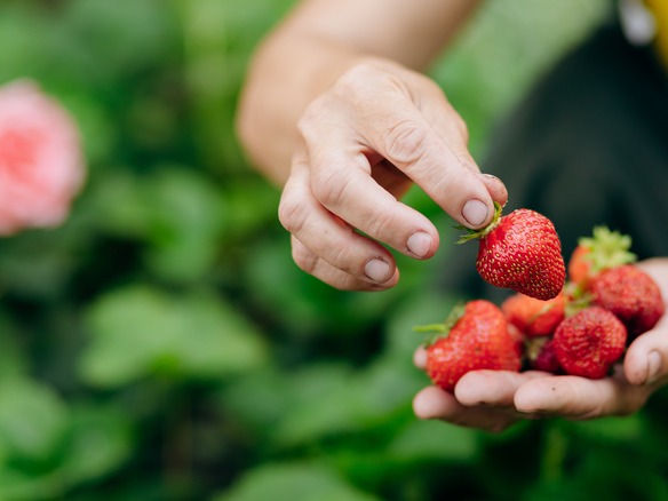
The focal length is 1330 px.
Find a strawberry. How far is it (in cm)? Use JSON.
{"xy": [521, 254], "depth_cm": 55.0}
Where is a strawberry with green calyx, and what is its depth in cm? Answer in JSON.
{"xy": [471, 343], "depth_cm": 59.6}
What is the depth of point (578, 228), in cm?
83.8
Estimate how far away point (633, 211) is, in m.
0.855
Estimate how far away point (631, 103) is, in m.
0.883
